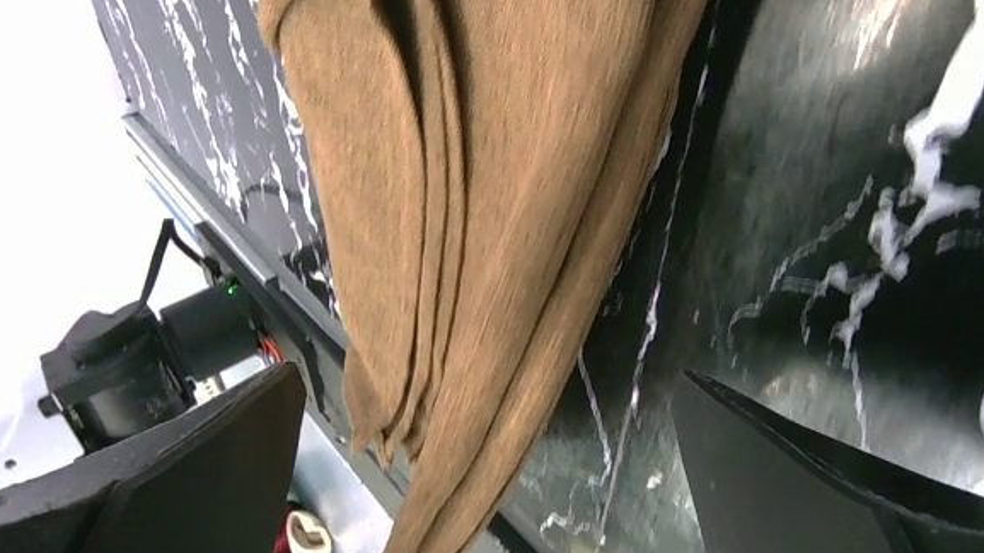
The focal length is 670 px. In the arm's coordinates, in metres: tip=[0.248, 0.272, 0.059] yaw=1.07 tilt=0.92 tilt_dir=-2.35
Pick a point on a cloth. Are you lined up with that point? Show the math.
Cloth: at (480, 34)
Spot straight below the gripper: (544, 345)
Offset right in the image ≈ -0.037 m
Offset up in the image ≈ 0.062 m
Image right, in the arm's axes = (cos(yaw), sin(yaw)) = (cos(1.07), sin(1.07)) = (0.480, 0.877)
Image up, in the arm's axes = (-sin(yaw), cos(yaw)) = (-0.877, 0.480)
Move = offset right · image right + offset up · image up = -0.037 · (0.480, 0.877) + 0.062 · (-0.877, 0.480) = (-0.072, -0.003) m
Target = tip + move = (0.248, 0.272) + (-0.072, -0.003) = (0.176, 0.269) m
Distance to move = √((-0.072)² + (-0.003)²) = 0.072 m
Lined up (within 0.02 m)? 0.072 ≥ 0.02, so no
